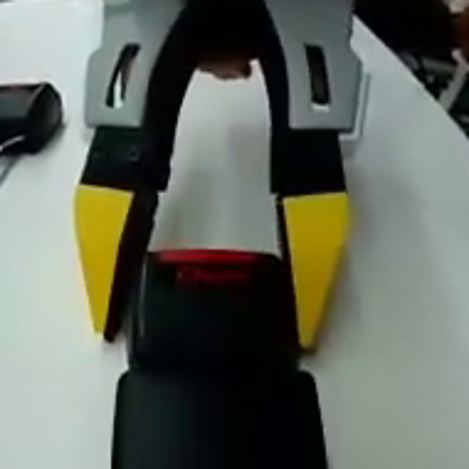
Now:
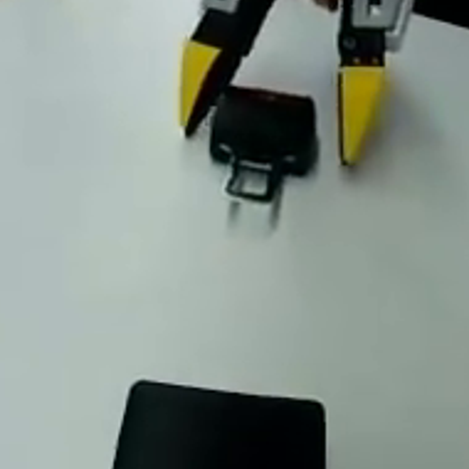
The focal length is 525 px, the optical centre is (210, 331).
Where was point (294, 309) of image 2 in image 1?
out of view
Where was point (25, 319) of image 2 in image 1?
out of view
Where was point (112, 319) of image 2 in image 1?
out of view
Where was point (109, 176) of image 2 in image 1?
out of view
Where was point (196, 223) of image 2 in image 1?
out of view
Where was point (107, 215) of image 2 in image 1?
out of view
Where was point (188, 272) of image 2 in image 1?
out of view
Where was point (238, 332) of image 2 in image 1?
out of view
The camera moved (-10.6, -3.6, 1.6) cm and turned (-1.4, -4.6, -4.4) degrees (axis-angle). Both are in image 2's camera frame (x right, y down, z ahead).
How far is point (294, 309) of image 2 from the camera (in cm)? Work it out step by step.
In image 1: out of view, so can't triangulate
Estimated depth ≈ 19.3 cm
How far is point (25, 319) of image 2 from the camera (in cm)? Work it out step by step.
In image 1: out of view, so can't triangulate
Estimated depth ≈ 18.4 cm
